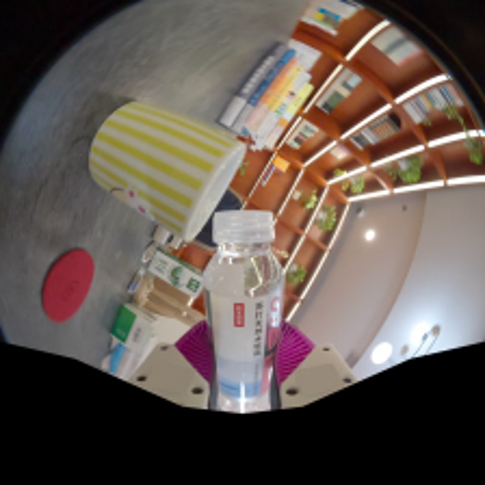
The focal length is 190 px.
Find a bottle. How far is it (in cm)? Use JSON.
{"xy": [245, 304], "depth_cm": 9.3}
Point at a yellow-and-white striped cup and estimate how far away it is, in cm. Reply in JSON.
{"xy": [167, 165], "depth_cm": 8.6}
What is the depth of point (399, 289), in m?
1.233
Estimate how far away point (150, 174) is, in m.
0.087
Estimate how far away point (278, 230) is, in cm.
250.4
